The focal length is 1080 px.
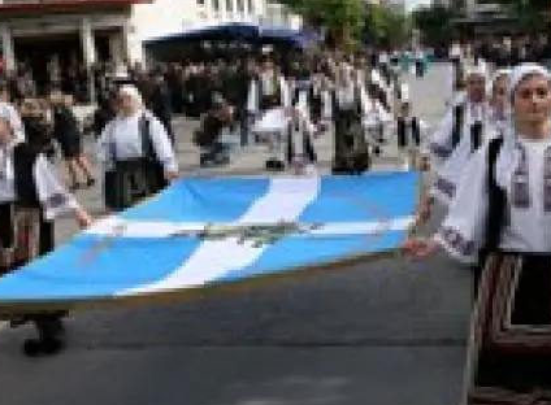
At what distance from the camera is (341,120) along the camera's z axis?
15511mm

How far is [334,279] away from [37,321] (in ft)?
8.83

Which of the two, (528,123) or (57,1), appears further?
(57,1)

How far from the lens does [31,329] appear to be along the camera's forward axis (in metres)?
8.59

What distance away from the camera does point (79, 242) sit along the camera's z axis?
7368mm

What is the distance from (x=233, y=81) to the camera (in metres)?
24.0

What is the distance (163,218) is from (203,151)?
1282cm

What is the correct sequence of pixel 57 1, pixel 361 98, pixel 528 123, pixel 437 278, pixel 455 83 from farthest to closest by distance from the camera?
pixel 57 1 > pixel 361 98 > pixel 455 83 > pixel 437 278 > pixel 528 123

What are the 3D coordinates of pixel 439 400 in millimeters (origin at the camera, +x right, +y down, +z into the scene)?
(926, 1118, 6162)

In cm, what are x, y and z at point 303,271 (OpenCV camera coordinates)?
(16, 39, 614)

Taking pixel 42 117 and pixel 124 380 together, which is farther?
pixel 42 117

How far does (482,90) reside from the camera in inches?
327

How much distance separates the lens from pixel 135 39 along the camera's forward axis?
40022mm

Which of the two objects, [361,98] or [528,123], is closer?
[528,123]

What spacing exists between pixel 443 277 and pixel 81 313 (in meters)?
3.03

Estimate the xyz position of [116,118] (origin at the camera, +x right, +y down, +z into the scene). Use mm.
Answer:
(-1438, -757, 9732)

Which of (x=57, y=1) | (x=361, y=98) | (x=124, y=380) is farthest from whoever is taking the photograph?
(x=57, y=1)

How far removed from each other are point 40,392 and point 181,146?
17.5 metres

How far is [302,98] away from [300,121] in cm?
113

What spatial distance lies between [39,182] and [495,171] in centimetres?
396

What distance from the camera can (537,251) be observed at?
15.9 feet

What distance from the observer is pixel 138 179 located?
9590 mm

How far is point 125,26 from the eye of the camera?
39.4 meters
